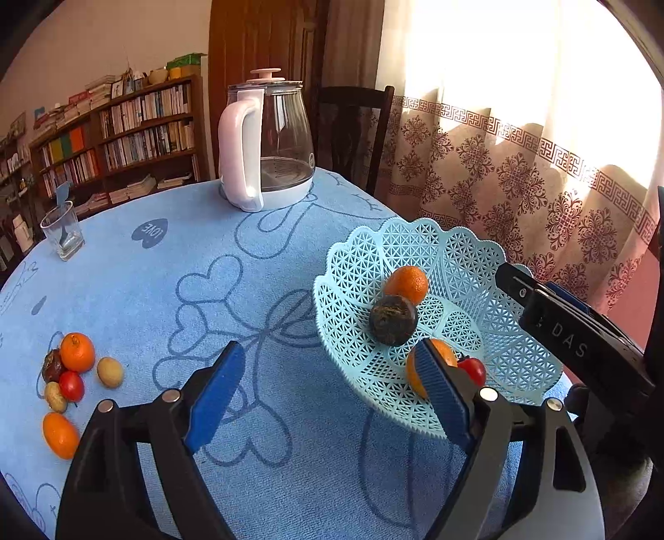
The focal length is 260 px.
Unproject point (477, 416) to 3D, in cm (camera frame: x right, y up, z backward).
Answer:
(4.7, -4.5, -6.2)

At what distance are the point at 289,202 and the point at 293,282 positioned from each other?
167mm

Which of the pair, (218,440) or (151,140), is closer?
(218,440)

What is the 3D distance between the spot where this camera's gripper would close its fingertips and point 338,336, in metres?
0.05

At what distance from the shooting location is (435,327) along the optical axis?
215 mm

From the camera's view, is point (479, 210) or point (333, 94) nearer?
point (479, 210)

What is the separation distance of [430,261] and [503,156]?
0.56 meters

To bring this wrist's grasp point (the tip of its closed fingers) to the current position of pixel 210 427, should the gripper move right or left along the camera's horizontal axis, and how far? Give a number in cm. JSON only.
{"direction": "left", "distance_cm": 4.0}

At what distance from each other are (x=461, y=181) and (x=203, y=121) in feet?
5.42

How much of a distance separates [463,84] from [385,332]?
2.696 feet

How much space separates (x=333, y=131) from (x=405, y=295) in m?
1.14

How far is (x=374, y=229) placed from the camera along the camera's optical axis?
32.3 centimetres

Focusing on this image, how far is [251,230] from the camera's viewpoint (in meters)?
0.31

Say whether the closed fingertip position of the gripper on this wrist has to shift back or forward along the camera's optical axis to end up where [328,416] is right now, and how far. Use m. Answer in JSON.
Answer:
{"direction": "forward", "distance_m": 0.025}

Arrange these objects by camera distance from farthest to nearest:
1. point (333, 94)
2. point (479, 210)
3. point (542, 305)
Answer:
point (333, 94) → point (479, 210) → point (542, 305)

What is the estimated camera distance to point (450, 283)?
0.817 ft

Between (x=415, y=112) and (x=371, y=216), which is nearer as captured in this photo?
(x=371, y=216)

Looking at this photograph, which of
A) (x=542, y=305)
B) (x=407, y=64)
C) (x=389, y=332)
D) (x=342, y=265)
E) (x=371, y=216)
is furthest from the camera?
(x=407, y=64)

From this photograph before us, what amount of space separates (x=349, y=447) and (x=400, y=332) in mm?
95

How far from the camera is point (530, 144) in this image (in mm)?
471

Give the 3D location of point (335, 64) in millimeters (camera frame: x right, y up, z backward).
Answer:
(34, 1244, -1144)

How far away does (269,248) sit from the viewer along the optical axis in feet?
0.93

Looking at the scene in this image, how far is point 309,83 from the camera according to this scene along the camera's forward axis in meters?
1.49

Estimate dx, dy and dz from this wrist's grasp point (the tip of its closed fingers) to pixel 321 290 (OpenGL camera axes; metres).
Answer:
(-0.006, 0.023, -0.048)

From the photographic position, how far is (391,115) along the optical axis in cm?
95.4

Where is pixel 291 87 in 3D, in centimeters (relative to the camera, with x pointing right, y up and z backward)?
(-5.2, 25.4, -27.7)

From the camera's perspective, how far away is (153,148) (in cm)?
130.2
